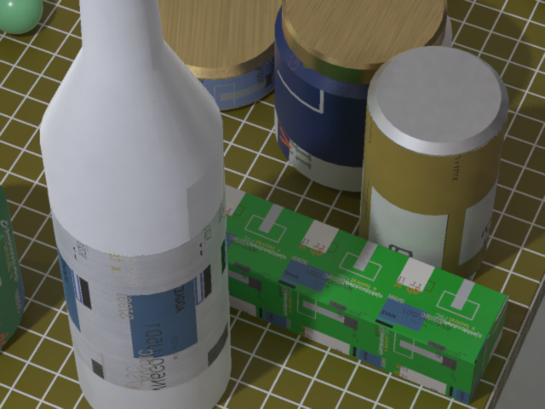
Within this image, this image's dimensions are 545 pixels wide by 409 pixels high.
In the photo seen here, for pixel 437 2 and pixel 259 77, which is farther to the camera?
pixel 259 77

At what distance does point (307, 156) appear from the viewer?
0.98 m

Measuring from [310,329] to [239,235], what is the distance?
5.8 centimetres

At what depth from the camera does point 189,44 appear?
100.8 centimetres

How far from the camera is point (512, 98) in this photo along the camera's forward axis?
3.384 feet

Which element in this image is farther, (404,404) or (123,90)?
(404,404)

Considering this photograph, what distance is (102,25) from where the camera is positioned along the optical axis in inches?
27.85

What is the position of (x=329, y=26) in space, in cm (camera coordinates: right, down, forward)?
(2.8, -8.7, 92.6)

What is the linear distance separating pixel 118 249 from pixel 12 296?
14.8cm

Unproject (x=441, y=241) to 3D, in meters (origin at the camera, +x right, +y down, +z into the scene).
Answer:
(0.082, 0.018, 0.915)

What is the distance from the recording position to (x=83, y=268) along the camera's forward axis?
809mm

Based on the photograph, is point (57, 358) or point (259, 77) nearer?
point (57, 358)

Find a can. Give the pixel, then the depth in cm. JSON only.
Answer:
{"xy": [225, 45], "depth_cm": 100.8}

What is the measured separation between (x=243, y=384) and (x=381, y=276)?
0.284 feet

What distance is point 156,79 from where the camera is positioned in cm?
73.6

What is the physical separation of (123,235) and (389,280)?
183mm

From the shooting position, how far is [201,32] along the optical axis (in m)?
1.01

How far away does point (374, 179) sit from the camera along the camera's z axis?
901 millimetres
